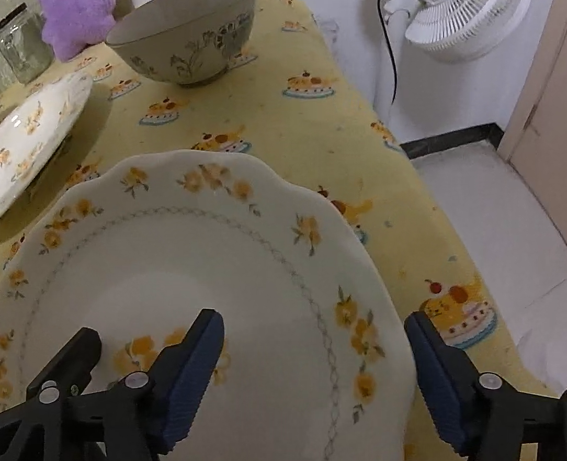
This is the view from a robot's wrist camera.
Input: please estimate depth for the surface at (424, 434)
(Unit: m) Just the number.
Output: 0.103
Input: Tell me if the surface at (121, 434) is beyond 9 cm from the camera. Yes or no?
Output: no
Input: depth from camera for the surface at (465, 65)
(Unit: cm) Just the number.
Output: 76.4
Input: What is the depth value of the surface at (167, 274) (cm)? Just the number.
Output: 15.0
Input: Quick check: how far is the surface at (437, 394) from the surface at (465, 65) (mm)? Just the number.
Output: 1010
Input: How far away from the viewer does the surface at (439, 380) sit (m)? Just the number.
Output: 0.076
